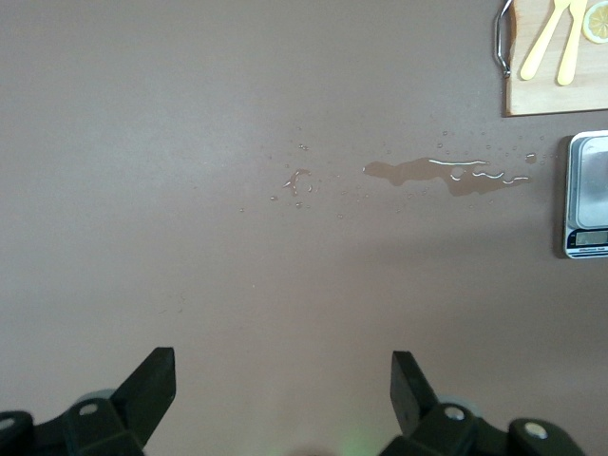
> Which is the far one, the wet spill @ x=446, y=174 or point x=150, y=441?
point x=150, y=441
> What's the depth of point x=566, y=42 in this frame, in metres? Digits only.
0.545
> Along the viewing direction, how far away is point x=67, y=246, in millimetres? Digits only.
633
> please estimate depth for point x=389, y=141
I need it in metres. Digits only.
0.594
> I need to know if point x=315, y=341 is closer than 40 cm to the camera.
no
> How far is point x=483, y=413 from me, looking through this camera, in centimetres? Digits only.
68.3
